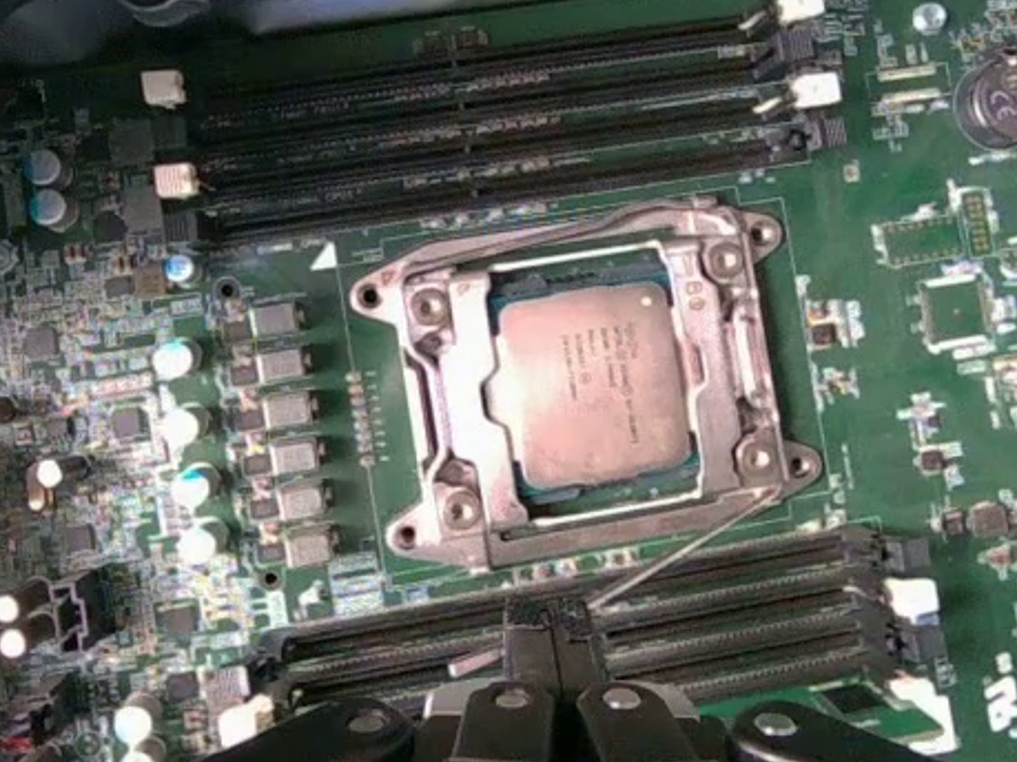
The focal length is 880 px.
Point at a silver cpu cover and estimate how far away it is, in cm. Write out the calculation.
Position in the image: (588, 386)
Edge pixels: (411, 412), (767, 352)
Apparent size = √((767 − 411)² + (412 − 352)²) = 361 px
Physical size ≈ 8.3 cm
Distance from the camera = focal length × physical size / apparent size = 880 × 8.3 / 361 = 20.2 cm
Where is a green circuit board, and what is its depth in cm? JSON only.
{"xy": [938, 258], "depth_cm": 21.3}
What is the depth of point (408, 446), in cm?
20.2
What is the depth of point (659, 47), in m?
0.208
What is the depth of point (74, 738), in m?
0.194
